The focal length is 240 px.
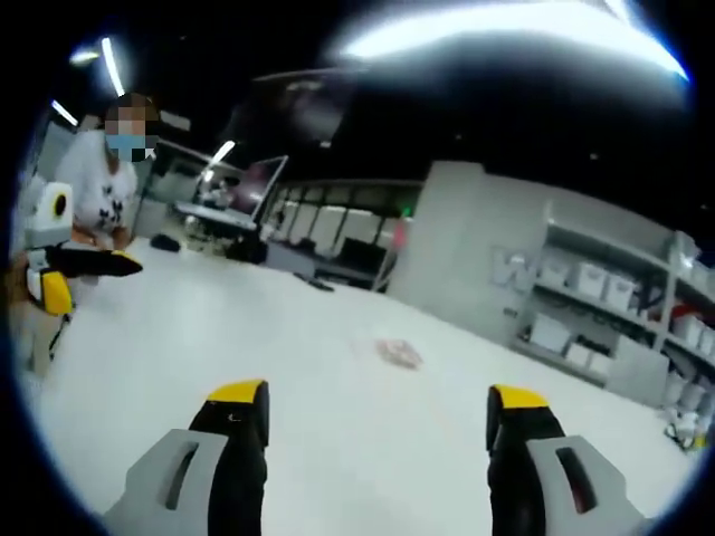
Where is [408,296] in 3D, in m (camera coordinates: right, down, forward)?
(0.455, 0.235, 2.945)

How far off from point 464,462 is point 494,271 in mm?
2692

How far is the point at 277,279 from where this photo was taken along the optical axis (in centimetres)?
68.6

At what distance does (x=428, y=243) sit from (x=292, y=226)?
11.644ft

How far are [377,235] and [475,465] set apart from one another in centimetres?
405.3

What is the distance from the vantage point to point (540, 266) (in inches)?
71.55

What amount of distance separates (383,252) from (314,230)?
7.771 feet

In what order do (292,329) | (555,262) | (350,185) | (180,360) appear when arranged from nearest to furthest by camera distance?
1. (180,360)
2. (292,329)
3. (555,262)
4. (350,185)

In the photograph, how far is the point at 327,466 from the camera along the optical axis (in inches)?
5.22

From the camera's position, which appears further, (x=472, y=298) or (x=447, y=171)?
(x=447, y=171)

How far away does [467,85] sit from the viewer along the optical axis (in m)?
1.56

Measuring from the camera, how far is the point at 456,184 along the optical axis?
2.83 meters

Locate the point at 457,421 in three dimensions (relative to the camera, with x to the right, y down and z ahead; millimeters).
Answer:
(110, 186, 251)

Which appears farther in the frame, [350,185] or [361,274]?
[350,185]

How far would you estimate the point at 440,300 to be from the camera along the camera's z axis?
273.0 cm

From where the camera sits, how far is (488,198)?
2647mm

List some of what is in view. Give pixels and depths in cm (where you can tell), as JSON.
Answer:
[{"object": "bag", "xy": [397, 352], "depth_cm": 39.3}, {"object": "person", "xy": [106, 184]}]

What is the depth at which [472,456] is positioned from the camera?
181 mm
